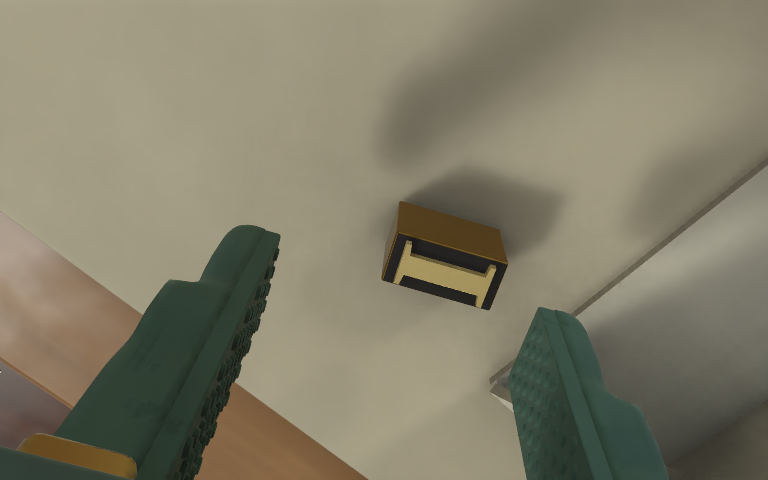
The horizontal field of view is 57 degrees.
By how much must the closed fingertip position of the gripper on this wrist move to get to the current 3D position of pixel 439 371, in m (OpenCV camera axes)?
(0.013, 0.024, 0.053)

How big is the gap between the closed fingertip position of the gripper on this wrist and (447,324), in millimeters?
50

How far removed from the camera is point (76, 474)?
61 millimetres

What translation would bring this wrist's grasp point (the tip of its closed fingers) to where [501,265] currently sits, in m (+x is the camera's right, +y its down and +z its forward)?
(0.025, -0.009, 0.015)

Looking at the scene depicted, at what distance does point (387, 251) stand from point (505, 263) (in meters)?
0.03

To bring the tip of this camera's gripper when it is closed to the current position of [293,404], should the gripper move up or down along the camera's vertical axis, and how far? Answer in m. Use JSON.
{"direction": "down", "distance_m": 0.035}

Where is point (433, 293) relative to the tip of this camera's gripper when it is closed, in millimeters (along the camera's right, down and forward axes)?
(9, -2, 19)

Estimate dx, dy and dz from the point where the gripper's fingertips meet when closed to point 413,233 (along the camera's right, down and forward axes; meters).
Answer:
(0.004, -0.016, 0.015)

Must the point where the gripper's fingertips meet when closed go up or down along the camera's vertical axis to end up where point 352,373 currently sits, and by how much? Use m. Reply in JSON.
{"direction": "down", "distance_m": 0.025}

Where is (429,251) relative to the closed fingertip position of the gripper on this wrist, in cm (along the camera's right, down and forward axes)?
(0.8, -1.2, 1.5)

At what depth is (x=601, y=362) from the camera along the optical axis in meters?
0.20

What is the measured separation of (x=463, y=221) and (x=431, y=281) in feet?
0.08

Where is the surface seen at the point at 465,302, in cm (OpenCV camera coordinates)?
(2.0, 1.5, 17.2)

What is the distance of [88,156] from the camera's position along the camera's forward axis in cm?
18.4

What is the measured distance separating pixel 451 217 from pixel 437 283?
23 mm

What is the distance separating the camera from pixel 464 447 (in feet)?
0.71

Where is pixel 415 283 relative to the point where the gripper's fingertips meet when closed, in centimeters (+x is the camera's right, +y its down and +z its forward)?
(0.4, -0.4, 1.8)

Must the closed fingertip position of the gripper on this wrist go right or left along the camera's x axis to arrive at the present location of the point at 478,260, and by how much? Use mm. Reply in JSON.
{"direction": "right", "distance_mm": 19}

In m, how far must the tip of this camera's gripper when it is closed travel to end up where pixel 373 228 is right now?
0.04

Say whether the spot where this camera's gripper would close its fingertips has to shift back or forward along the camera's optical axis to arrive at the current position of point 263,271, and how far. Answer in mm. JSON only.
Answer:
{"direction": "back", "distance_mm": 22}
